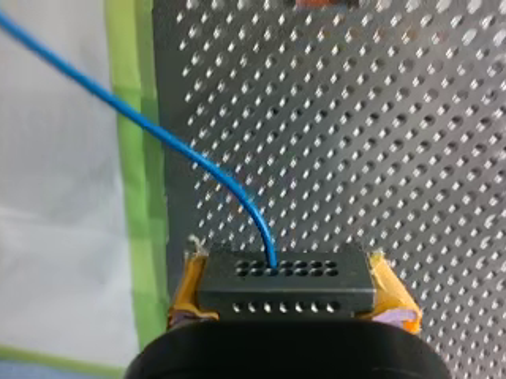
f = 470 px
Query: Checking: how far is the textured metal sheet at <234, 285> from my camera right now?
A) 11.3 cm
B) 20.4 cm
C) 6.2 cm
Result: A) 11.3 cm
